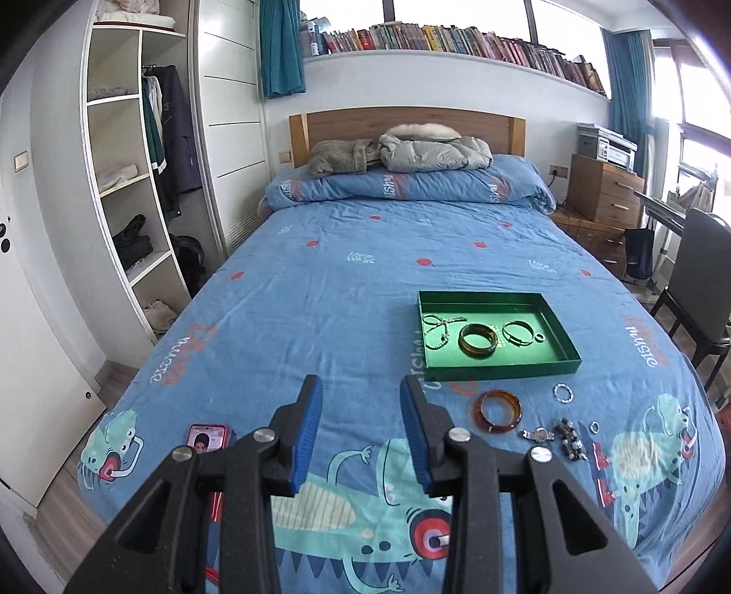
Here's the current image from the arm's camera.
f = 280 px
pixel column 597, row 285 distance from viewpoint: 63.5 centimeters
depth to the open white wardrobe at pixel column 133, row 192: 85.3 centimeters
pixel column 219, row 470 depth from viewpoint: 6.5 centimeters
